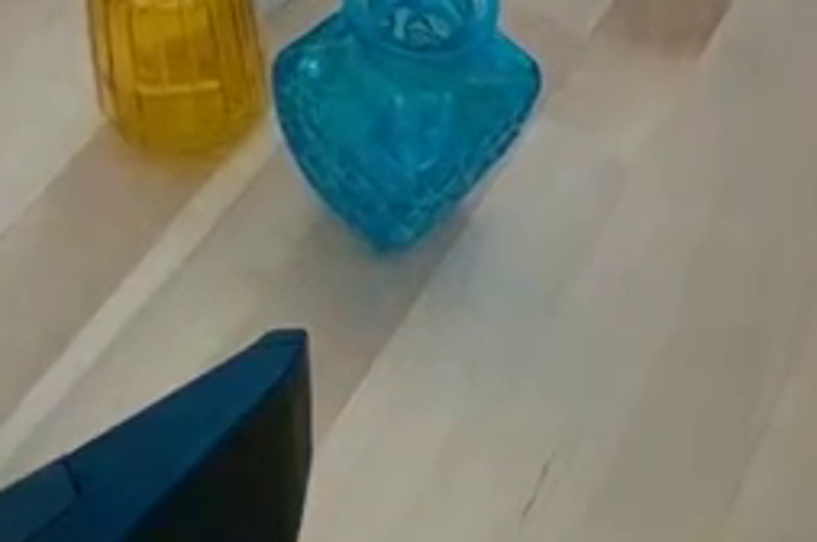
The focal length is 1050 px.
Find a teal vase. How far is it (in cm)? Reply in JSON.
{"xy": [405, 101], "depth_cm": 32.8}
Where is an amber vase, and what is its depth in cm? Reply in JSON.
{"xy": [175, 11], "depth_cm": 35.1}
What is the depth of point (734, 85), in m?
0.480
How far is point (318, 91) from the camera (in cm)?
33.5
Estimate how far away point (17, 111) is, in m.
0.411
